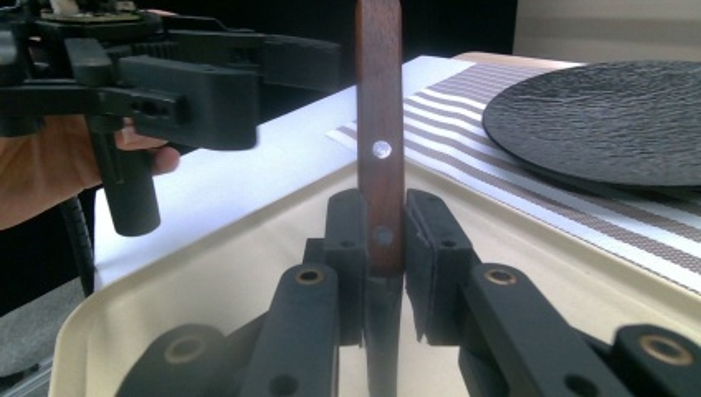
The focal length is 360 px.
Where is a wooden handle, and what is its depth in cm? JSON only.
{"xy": [377, 28], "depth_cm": 10.0}
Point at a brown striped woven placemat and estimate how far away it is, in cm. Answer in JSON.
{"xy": [640, 224], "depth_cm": 20.8}
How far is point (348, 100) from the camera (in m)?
0.478
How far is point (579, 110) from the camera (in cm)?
31.5
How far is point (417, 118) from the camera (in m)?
0.388
